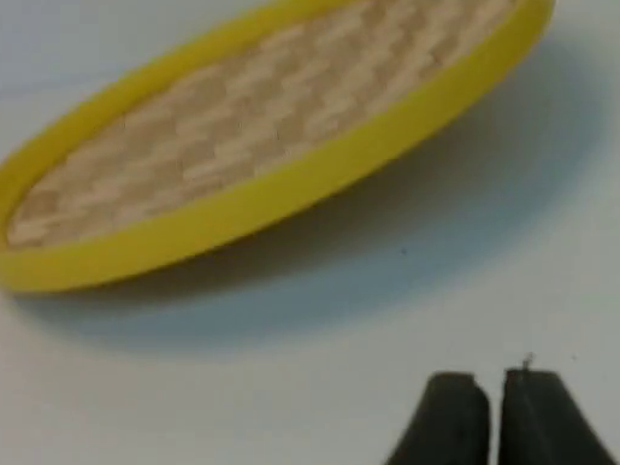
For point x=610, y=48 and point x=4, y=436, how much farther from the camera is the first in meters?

0.119

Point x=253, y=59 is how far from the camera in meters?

0.534

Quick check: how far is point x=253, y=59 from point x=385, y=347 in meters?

0.213

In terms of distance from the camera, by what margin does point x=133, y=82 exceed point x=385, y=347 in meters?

0.164

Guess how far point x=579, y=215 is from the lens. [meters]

0.402

